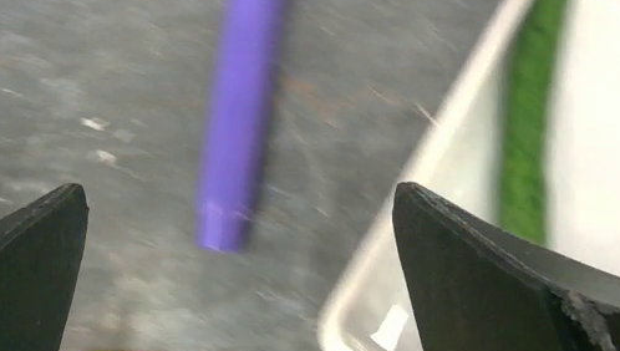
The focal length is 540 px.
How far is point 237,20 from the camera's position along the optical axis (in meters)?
0.319

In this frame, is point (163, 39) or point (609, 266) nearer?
point (609, 266)

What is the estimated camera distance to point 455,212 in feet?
0.405

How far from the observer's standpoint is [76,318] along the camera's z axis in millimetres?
312

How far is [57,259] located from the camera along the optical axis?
12.1 centimetres

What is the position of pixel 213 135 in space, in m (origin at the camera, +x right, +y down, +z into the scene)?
(-0.057, -0.024, 0.310)

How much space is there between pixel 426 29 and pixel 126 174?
21.6 cm

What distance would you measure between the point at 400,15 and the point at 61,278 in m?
0.293

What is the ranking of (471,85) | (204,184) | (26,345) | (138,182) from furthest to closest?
(138,182) → (204,184) → (471,85) → (26,345)

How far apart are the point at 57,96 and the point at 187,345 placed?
182mm

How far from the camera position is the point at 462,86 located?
0.853 ft

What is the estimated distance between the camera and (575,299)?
77 millimetres

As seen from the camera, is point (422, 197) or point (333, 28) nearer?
point (422, 197)

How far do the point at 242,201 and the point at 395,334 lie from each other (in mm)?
113

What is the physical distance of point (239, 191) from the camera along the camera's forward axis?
0.305 meters

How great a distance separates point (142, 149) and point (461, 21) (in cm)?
22.3

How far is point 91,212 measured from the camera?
0.325 meters

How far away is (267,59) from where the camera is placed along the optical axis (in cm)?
32.0

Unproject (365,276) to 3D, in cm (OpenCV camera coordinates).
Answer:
(2.3, 4.4, 24.4)

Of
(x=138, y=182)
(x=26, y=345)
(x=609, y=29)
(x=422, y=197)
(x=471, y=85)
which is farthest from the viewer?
(x=609, y=29)

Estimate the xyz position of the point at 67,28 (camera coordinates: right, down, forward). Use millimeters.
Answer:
(-169, -103, 352)

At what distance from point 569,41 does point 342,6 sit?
0.143 m

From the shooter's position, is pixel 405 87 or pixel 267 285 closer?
pixel 267 285
